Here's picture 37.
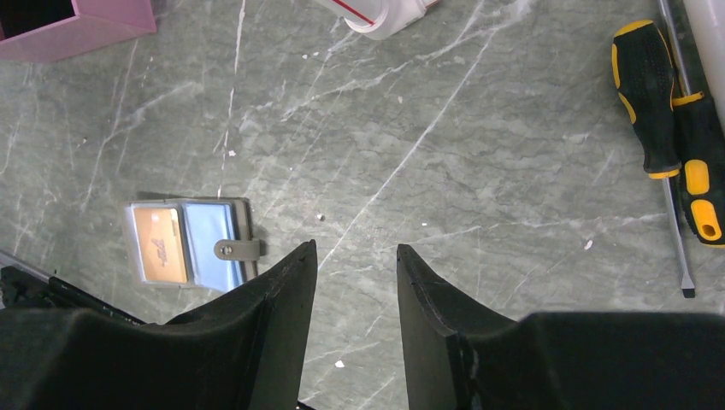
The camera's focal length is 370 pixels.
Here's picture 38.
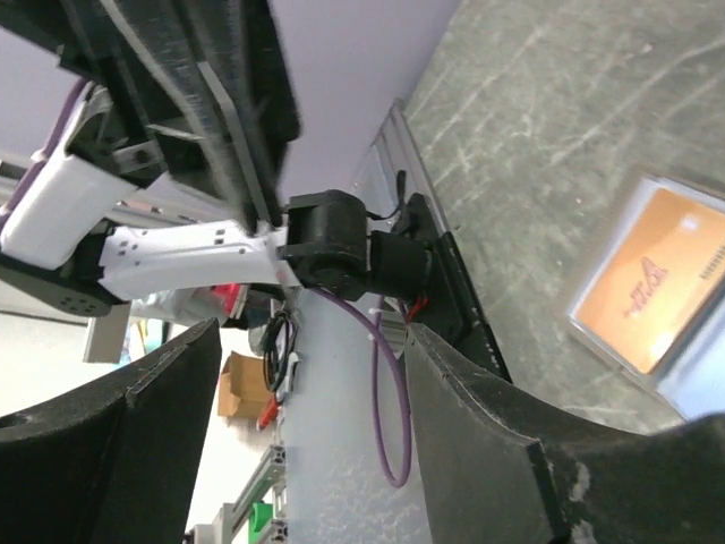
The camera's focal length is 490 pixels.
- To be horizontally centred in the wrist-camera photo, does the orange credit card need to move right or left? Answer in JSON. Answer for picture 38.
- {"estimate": "left"}
